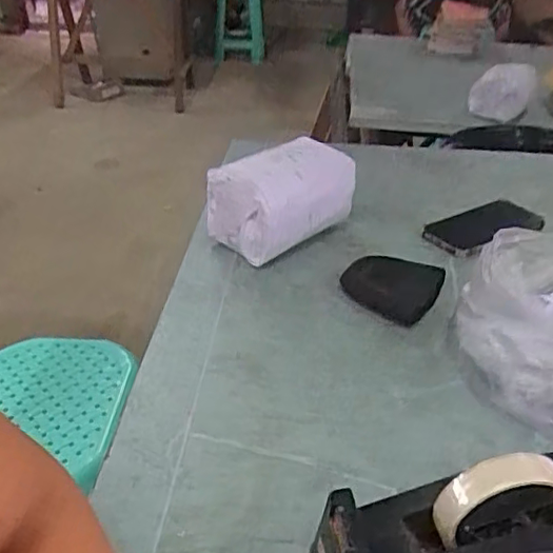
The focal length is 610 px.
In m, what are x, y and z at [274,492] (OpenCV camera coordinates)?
(-0.002, 0.178, 0.506)

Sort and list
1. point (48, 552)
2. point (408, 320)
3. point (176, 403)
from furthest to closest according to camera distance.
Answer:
point (408, 320), point (176, 403), point (48, 552)

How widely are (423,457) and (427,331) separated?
0.186m

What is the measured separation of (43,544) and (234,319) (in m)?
0.422

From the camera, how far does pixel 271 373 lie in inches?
24.71

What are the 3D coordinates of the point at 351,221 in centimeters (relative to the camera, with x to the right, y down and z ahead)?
(11.1, -8.1, 91.1)

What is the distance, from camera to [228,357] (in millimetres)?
642

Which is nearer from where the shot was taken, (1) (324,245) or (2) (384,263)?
(2) (384,263)

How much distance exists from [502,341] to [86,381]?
0.657m

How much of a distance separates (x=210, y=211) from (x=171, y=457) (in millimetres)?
382

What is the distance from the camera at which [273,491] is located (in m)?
0.507

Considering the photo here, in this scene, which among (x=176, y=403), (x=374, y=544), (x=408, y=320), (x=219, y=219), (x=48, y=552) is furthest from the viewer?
(x=219, y=219)

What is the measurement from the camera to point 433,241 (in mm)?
861

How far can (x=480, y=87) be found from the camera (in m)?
1.778

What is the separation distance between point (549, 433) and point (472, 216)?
43.9 centimetres

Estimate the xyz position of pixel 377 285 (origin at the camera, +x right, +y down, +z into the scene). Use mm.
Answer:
(120, 11, 733)

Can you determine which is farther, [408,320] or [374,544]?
[408,320]

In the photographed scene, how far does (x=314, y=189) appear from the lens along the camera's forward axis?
79.2cm

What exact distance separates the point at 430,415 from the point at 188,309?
31.4cm

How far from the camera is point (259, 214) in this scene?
29.85 inches

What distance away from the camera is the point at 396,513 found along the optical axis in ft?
1.343

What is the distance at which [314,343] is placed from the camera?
0.675 m

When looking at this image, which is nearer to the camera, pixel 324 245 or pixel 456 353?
pixel 456 353
